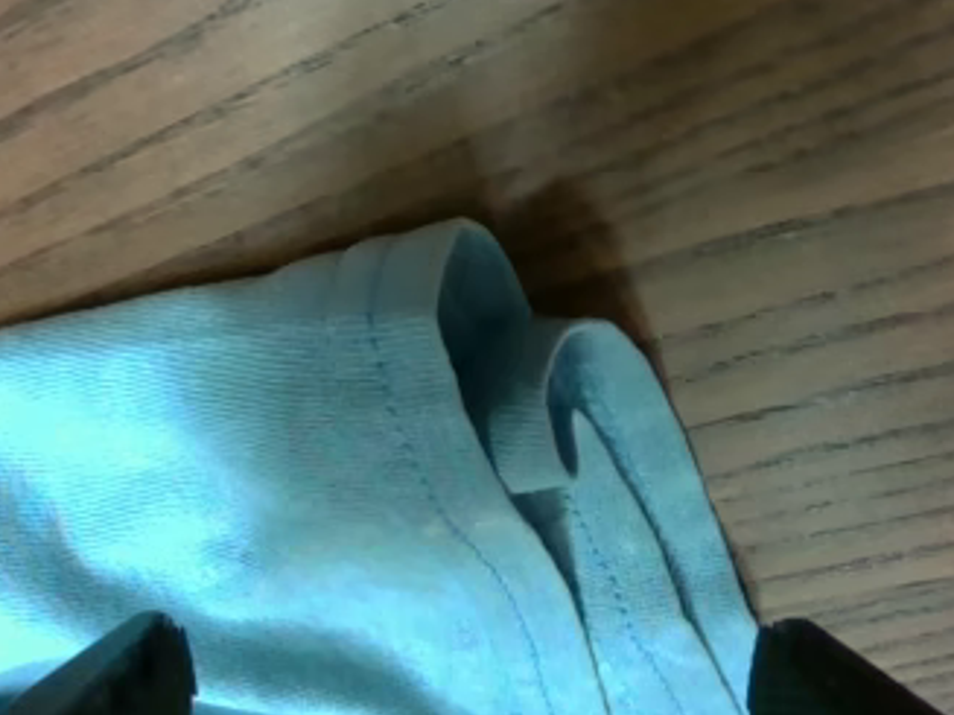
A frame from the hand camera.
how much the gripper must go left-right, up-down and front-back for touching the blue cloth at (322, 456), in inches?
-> left 0.7 inches, up 0.2 inches, forward 1.2 inches
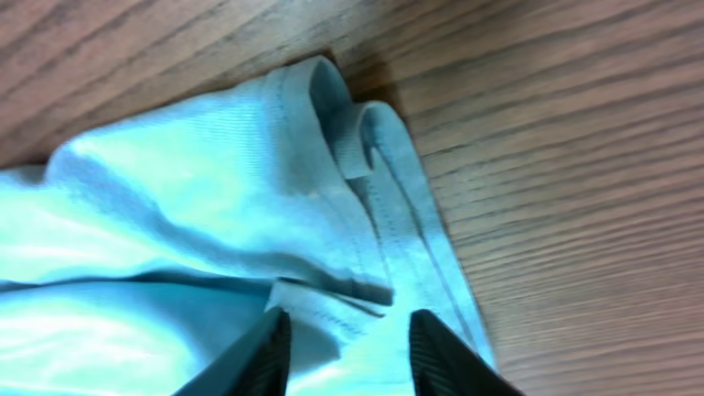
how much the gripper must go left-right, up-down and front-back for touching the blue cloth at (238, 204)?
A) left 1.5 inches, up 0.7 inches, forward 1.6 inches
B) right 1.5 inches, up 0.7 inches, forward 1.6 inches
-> A) left 1.5 inches, up 0.7 inches, forward 1.6 inches
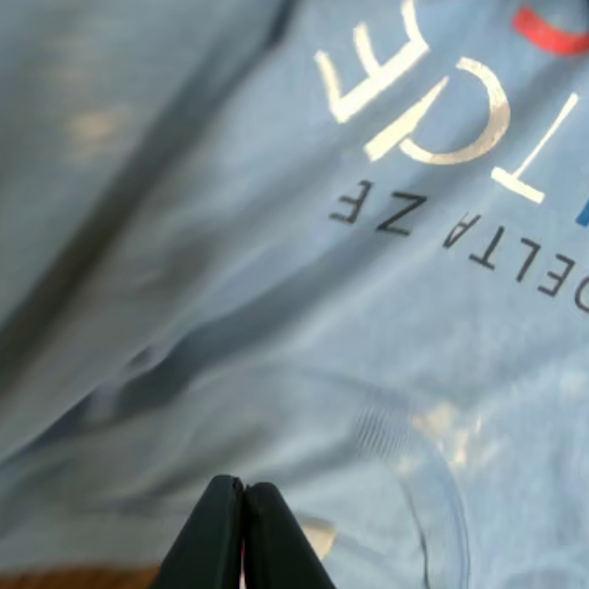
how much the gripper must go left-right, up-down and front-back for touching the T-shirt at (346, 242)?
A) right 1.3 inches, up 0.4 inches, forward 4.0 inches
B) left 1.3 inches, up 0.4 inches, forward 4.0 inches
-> A) right 1.3 inches, up 0.4 inches, forward 4.0 inches
